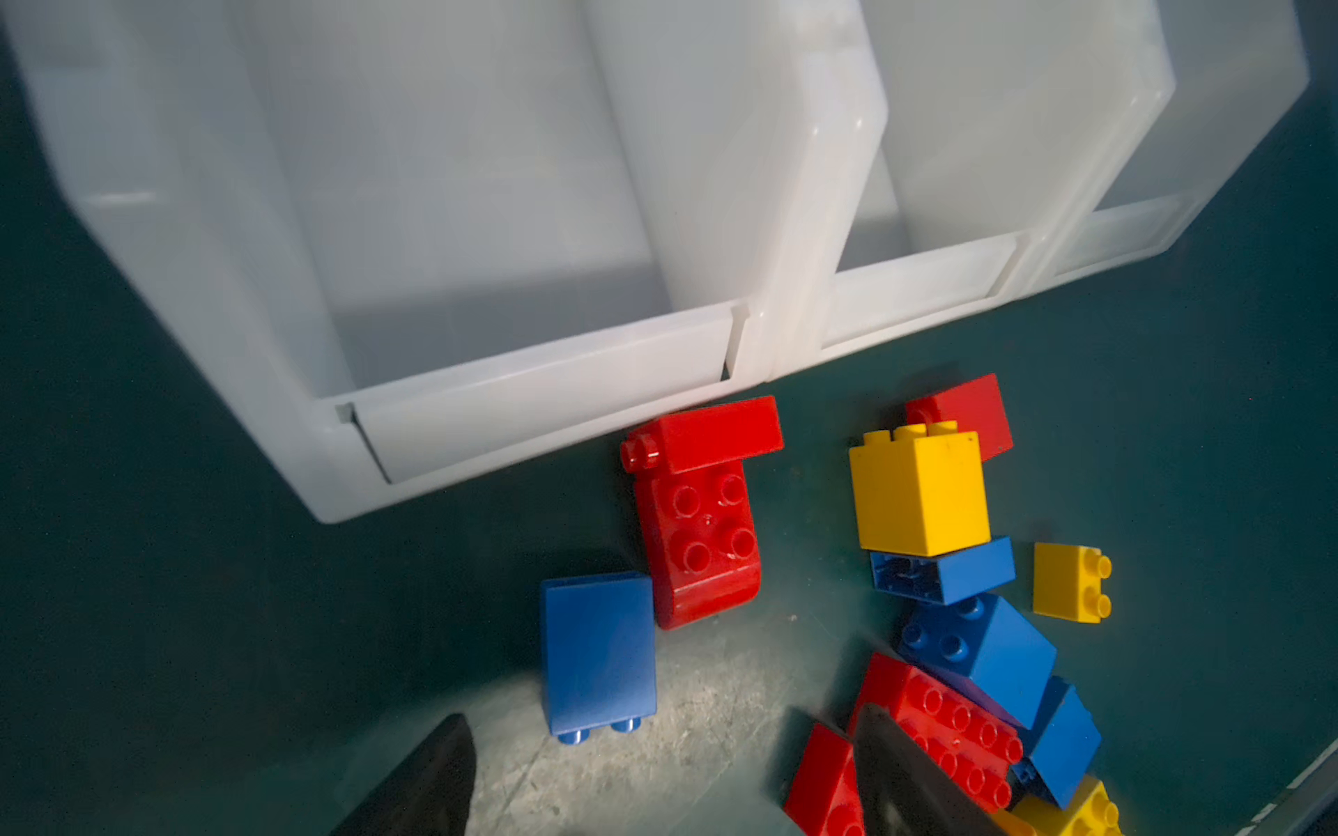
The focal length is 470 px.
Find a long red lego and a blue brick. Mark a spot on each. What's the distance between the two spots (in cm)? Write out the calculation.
Long red lego: pixel (973, 744), depth: about 17.7 cm
Blue brick: pixel (596, 614), depth: about 13.4 cm
Gap across the image: about 15.0 cm
Depth gap = 17.7 - 13.4 = 4.3 cm
Distance = sqrt(gap across the image^2 + depth gap^2) = sqrt(15.0^2 + 4.3^2) = 15.6 cm
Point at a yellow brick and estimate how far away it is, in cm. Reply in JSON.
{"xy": [917, 477], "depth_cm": 16.1}
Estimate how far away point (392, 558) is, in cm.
12.9
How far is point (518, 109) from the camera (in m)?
0.145
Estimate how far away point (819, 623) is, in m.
0.179
